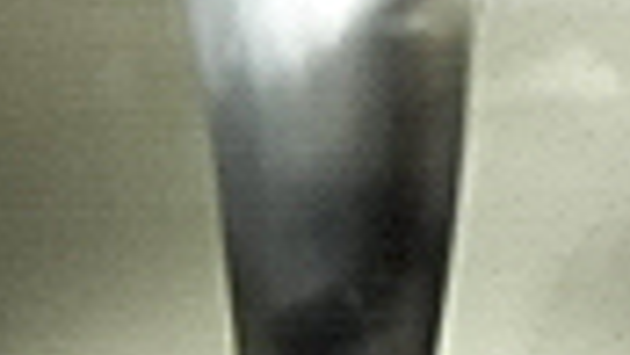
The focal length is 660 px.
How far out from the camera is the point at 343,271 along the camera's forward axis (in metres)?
0.084

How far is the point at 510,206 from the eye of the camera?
79.5cm

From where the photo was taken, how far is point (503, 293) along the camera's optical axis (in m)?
0.848

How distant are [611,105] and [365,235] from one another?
27.98 inches

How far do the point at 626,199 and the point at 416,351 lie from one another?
0.736 m

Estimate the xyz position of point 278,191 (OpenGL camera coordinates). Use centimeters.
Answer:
(-0.4, -0.2, -8.3)

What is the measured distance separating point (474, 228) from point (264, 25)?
0.757 metres

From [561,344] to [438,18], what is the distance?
0.885 meters

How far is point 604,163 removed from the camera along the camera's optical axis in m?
0.737

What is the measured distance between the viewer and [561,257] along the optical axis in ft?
2.672

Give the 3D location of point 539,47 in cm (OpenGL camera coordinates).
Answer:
(25.1, 14.6, -71.8)

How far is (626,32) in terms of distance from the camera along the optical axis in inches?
26.43

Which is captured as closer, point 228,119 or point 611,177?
point 228,119

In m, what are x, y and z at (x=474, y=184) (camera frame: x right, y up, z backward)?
(0.196, -0.009, -0.787)

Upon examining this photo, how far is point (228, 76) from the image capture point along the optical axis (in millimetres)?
80

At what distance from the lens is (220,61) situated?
0.079 metres

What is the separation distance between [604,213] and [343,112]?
0.762 m

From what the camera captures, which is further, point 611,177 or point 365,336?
point 611,177

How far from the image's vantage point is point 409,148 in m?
0.085
